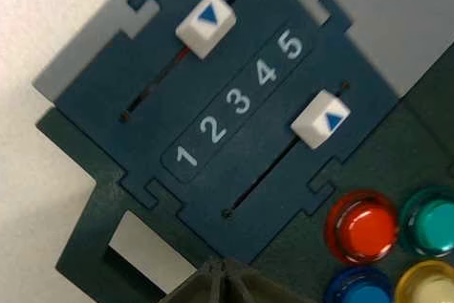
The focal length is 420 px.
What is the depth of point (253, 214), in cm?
17.1
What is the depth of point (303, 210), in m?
0.174
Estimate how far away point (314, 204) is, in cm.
17.5
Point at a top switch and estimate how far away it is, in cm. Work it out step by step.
Position in the image: (209, 21)
Opposite edges: (187, 46), (227, 2)
Size in the image = √((227 − 187)² + (46 − 2)²) = 59 px
Real size ≈ 2.0 cm
Depth = focal length × real size / size in the image = 420 × 2.0 / 59 = 14.2 cm
